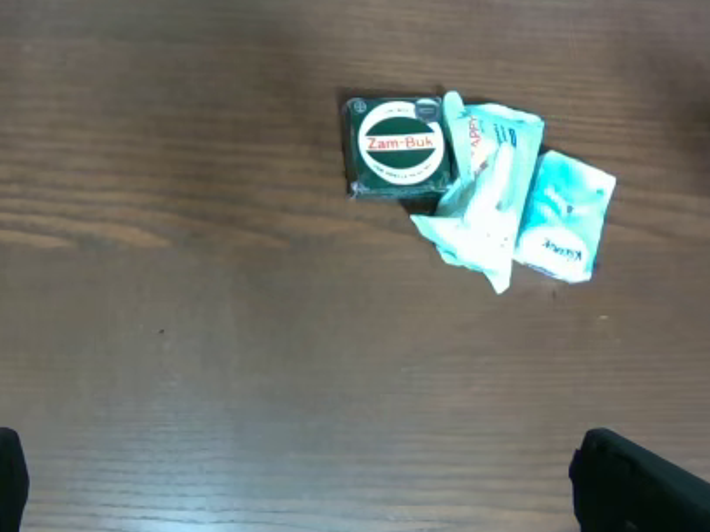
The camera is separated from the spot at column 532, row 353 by 39 cm.
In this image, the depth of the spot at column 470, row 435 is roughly 37 cm.
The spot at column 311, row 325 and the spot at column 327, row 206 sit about 8 cm from each other.
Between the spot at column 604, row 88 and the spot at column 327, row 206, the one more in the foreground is the spot at column 327, row 206.
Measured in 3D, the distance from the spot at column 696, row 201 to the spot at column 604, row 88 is 11 cm.
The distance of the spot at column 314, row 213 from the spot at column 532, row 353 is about 17 cm.
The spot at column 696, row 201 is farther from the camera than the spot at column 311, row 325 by 7 cm.
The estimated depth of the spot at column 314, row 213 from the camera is 37 cm.
